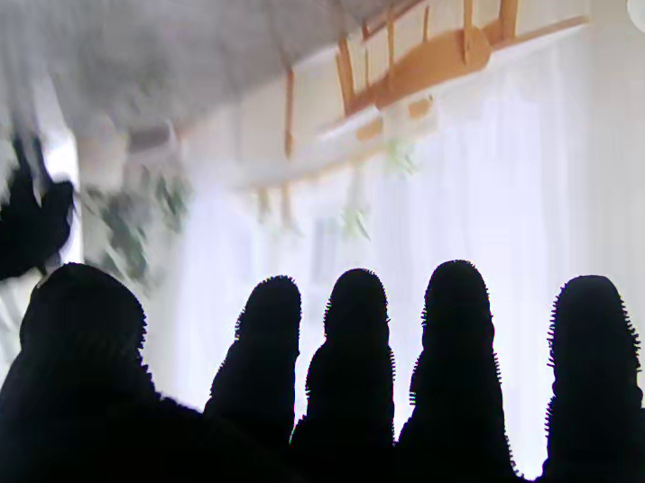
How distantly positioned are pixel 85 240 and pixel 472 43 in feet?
3.52

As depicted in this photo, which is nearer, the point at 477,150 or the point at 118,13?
the point at 477,150

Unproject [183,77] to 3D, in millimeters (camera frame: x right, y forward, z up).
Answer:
(-203, 735, 243)

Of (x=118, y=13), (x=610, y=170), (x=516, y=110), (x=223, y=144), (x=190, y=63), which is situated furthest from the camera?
(x=223, y=144)

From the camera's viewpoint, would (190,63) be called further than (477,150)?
Yes

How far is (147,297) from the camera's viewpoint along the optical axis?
1.16m

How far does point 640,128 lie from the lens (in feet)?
1.17

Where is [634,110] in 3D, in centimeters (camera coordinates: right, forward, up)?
(24.0, 36.2, 10.1)

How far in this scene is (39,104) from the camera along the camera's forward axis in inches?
30.11

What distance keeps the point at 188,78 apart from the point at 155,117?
238 millimetres

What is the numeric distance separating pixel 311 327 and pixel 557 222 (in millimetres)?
388

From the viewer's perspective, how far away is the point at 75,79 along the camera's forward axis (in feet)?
2.23

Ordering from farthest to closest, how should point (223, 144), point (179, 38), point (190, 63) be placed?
point (223, 144), point (190, 63), point (179, 38)

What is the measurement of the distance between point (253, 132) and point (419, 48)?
1.297 feet

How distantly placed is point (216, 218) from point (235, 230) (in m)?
0.07

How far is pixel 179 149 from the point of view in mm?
1090

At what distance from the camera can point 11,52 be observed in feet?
1.86

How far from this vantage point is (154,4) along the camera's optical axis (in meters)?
0.50

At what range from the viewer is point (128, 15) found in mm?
517

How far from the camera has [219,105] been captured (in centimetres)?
93.0

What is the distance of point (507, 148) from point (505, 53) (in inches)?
3.61

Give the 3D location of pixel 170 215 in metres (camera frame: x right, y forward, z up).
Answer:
(-0.328, 1.099, 0.057)

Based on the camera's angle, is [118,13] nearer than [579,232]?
No
